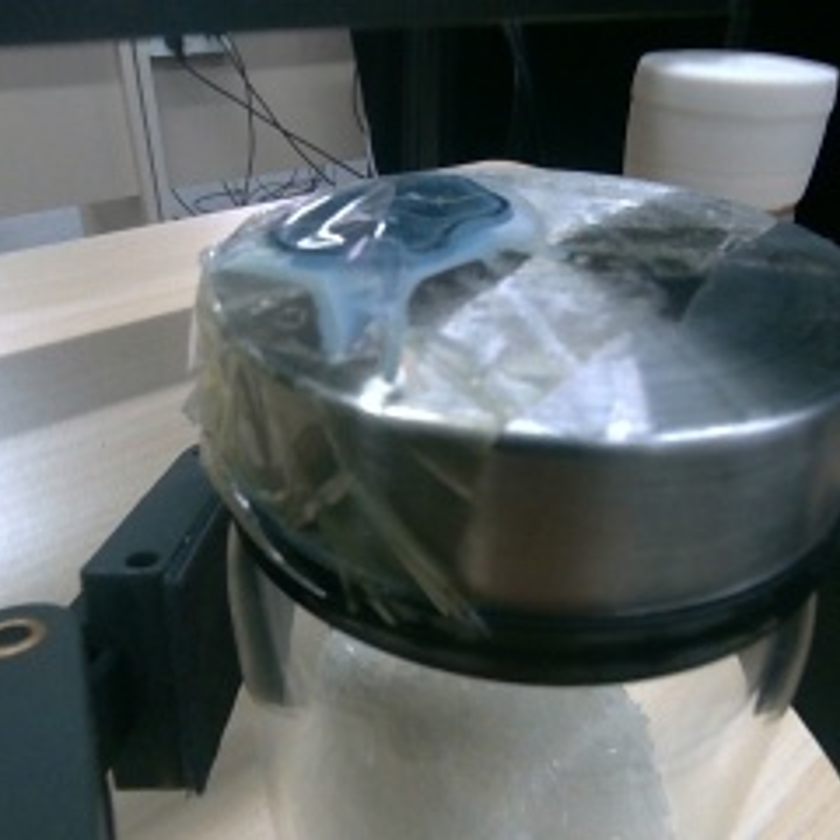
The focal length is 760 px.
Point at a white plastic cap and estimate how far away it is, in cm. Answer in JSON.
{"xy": [729, 110], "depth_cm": 30.9}
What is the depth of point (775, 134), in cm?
31.3
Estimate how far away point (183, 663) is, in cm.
7.3
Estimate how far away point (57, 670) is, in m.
0.062
